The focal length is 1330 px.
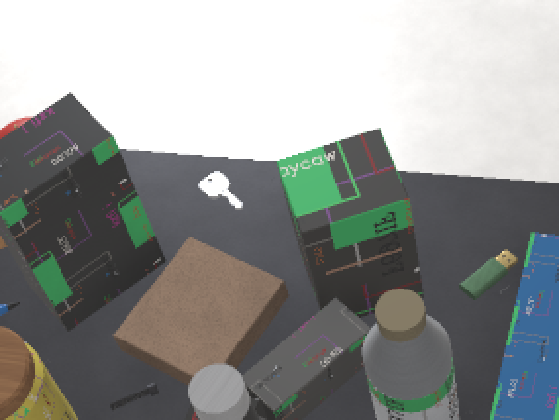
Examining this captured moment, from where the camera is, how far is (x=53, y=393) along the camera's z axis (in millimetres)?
858

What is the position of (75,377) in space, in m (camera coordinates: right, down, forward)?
(-0.153, 0.126, 0.993)

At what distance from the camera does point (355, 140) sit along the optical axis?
0.925 meters

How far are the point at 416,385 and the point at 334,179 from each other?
16.4 centimetres

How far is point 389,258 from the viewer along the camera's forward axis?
36.73 inches

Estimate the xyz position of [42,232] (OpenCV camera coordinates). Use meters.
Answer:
(-0.166, 0.016, 0.934)

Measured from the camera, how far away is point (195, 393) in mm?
698

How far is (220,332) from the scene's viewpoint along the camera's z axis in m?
0.968

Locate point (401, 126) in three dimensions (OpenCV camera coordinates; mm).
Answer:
(170, -116, 1881)

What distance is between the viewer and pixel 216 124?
1.941 m

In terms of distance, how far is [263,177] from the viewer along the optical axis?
1.077 meters

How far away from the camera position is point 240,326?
0.968 metres

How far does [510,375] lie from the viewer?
890 millimetres
